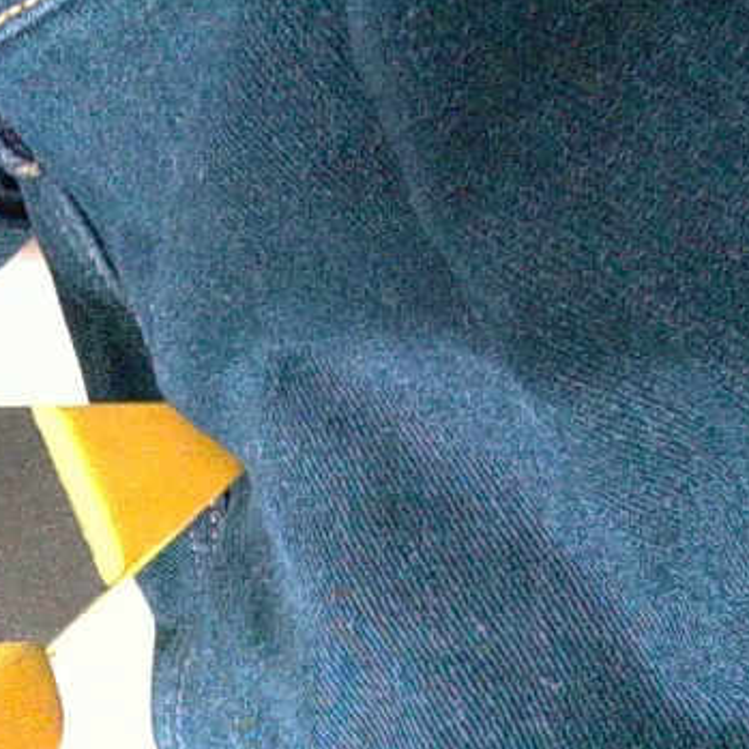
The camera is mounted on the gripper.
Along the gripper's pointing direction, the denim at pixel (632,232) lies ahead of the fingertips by 2.0 centimetres.
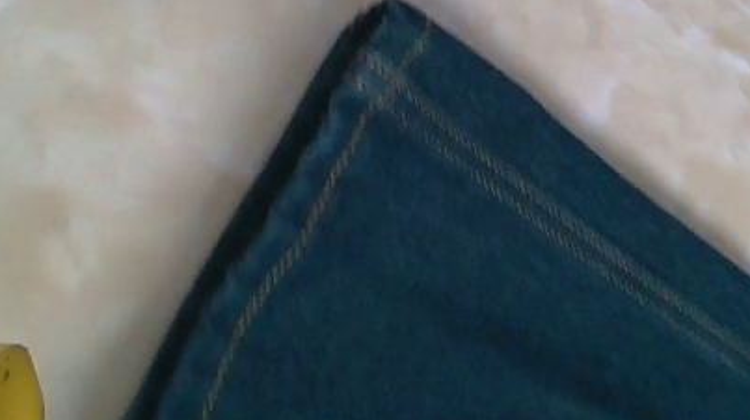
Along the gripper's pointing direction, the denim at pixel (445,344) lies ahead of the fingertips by 9.9 centimetres.
